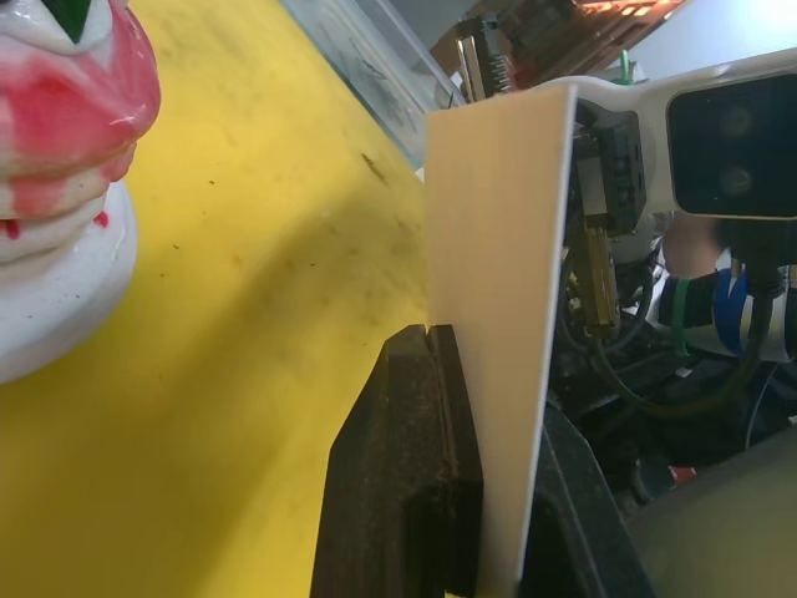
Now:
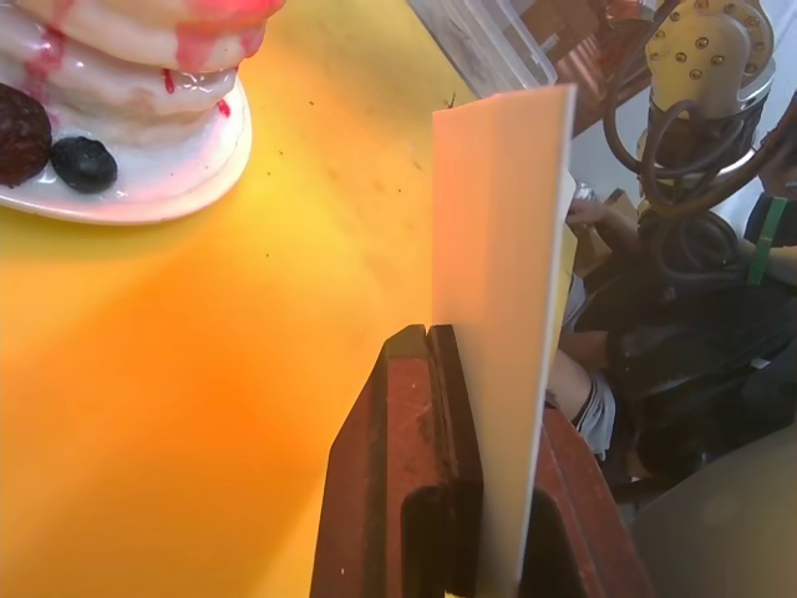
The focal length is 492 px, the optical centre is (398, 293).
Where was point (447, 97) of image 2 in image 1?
[364, 150]
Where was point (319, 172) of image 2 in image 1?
[222, 261]
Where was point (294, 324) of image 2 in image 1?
[195, 453]
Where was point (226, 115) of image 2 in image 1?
[102, 225]
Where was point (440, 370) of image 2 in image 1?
on the gripper
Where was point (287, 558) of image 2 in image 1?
out of view
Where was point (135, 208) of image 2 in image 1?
out of view
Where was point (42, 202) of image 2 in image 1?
out of view
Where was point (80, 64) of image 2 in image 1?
out of view
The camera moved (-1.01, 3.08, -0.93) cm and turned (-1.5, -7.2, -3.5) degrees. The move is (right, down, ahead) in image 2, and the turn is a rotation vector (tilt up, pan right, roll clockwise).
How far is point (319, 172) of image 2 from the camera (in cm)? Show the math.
Match in image 1: (222, 261)
Lens distortion: small
Without the rotation = (222, 261) rotated by (1.5, 7.2, 3.5) degrees = (291, 241)
Disparity in y = 241 - 172 = 69 px
Pixels from centre = 241 - 293 = -52 px
Depth = (focal length * move down - pixels from centre * move ahead) / disparity = (492 * 3.08 - (-52) * (-0.93)) / 69 = (1515.36 - 48.36) / 69 = 1467 / 69 = 21.3 cm
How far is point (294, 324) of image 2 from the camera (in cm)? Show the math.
Match in image 1: (195, 453)
Lens distortion: small
Without the rotation = (195, 453) rotated by (1.5, 7.2, 3.5) degrees = (257, 422)
Disparity in y = 422 - 324 = 98 px
Pixels from centre = 422 - 293 = 129 px
Depth = (focal length * move down - pixels from centre * move ahead) / disparity = (492 * 3.08 - 129 * (-0.93)) / 98 = (1515.36 - (-119.97)) / 98 = 1635.33 / 98 = 16.7 cm
